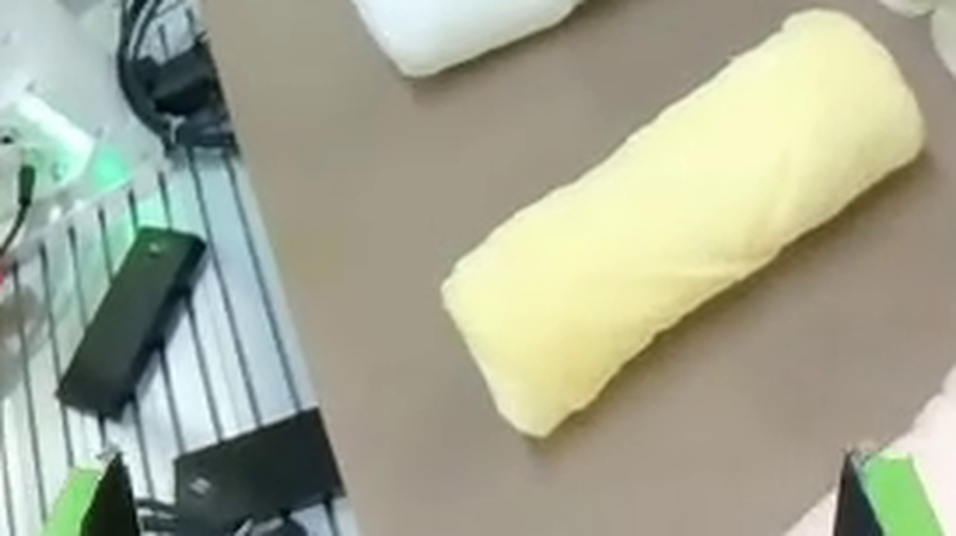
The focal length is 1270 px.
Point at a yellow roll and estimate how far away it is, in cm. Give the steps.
Pixel: (814, 117)
Edges: (479, 366), (886, 57)
Span in the image = √((886 − 479)² + (366 − 57)²) = 511 px
Physical span ≈ 21.7 cm
Distance = focal length × physical span ÷ span in the image = 1270 × 21.7 ÷ 511 = 53.9 cm
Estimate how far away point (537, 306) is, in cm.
52.2
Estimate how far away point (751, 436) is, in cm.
52.2
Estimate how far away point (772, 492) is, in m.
0.503
